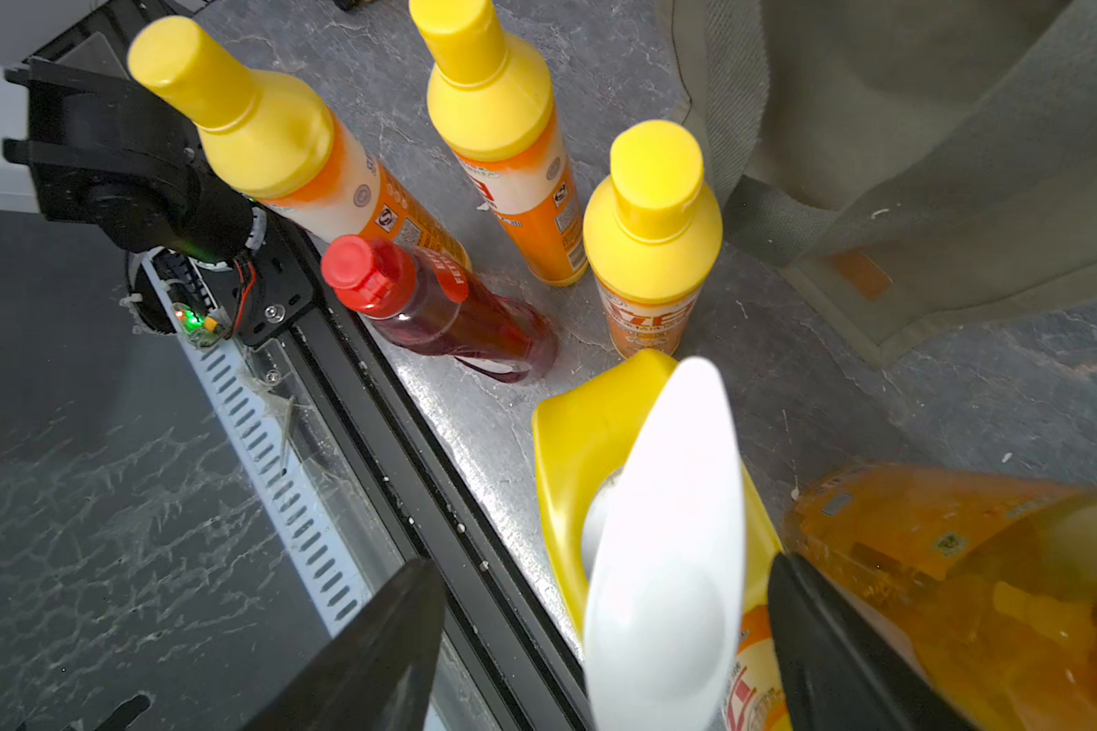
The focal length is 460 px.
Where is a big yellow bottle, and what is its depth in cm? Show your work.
Location: (491, 88)
Edges: (444, 139), (555, 112)
Apparent size = √((555 - 444)² + (139 - 112)²) = 114 px
Real size ≈ 4.8 cm
Depth = focal length · real size / apparent size = 460 · 4.8 / 114 = 19.4 cm
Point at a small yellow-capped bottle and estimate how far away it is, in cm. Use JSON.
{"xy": [651, 212], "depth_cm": 13.7}
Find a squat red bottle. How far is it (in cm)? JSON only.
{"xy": [427, 304], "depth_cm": 20.3}
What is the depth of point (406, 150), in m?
0.422
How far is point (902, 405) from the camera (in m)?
0.342
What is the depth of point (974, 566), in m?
0.161
